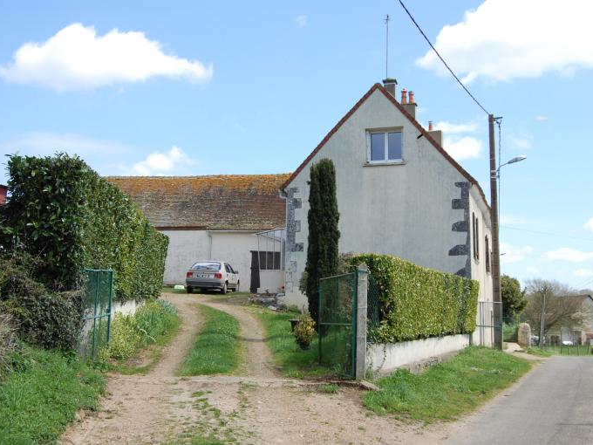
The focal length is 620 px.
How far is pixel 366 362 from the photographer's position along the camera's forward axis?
11304 millimetres

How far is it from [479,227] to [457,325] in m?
7.44

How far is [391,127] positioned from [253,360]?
12.7 m

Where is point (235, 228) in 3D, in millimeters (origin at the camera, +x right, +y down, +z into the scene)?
(-3049, 285, 31265)

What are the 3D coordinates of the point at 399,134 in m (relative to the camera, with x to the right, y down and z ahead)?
(3.82, -3.24, 23.03)

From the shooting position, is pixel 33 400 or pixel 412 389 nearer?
pixel 33 400

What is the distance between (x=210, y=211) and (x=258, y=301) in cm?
990

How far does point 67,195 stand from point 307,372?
213 inches

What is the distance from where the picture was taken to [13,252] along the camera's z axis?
9.55m

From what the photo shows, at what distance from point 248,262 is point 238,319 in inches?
481

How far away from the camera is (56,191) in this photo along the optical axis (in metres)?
9.98

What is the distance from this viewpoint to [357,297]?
11.0m

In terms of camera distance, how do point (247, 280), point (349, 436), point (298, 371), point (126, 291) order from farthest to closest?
point (247, 280) → point (126, 291) → point (298, 371) → point (349, 436)

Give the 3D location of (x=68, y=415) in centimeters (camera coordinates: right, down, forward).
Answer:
(-270, 229, 734)

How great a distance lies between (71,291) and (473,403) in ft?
24.2

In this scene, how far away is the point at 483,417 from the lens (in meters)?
10.3

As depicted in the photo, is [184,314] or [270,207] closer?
[184,314]

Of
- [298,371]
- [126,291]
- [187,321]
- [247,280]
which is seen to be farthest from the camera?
[247,280]

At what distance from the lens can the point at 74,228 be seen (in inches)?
393

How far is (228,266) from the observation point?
28.5 m

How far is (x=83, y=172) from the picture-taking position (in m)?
10.3

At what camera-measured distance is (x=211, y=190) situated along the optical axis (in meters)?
34.7

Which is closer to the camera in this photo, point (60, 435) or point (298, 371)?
point (60, 435)
